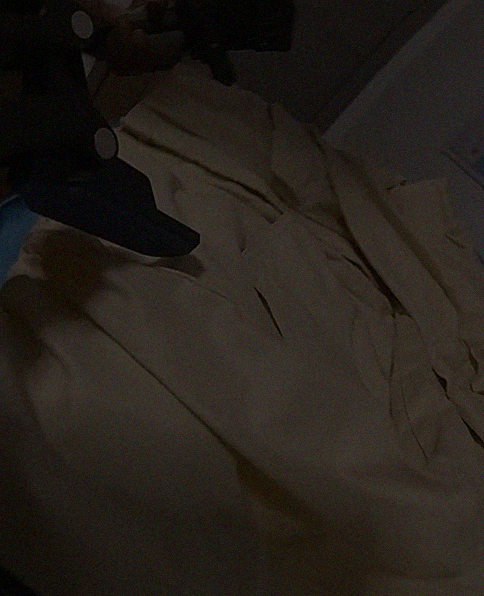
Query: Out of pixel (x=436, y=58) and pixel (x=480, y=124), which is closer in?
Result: pixel (x=480, y=124)
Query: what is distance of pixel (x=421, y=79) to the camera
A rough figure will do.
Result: 121 centimeters
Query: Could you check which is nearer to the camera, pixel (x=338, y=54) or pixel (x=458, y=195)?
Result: pixel (x=458, y=195)
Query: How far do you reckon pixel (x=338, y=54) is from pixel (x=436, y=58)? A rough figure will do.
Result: 36 centimeters
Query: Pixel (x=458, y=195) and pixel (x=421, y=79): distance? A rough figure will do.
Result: 69 centimeters
